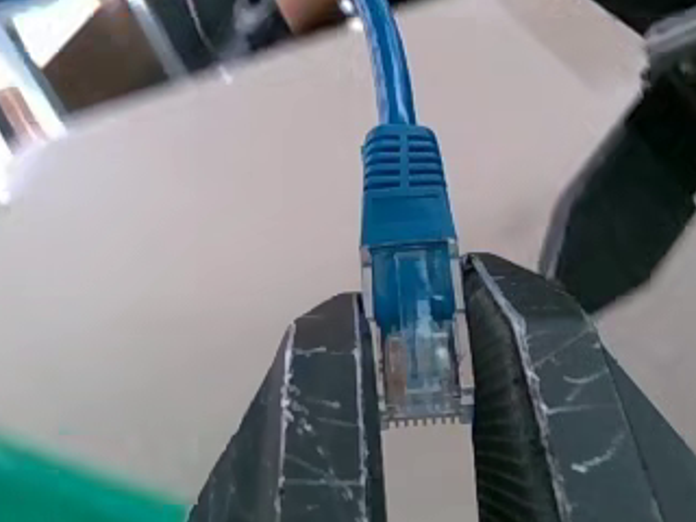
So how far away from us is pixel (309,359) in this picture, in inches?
3.1
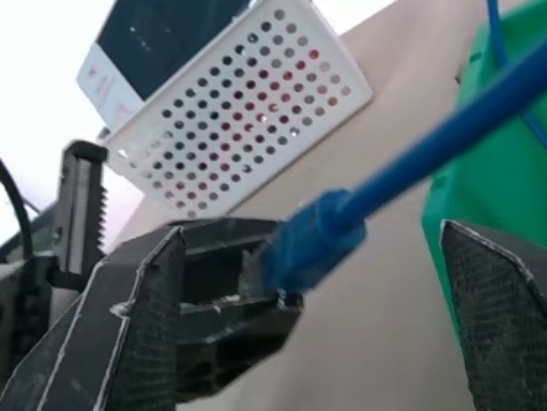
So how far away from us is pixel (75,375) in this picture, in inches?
2.5
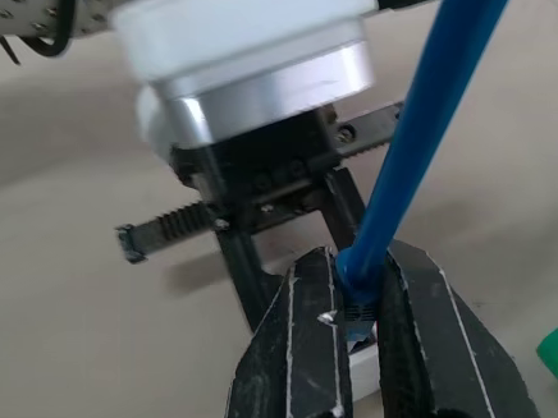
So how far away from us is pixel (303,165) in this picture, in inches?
5.7
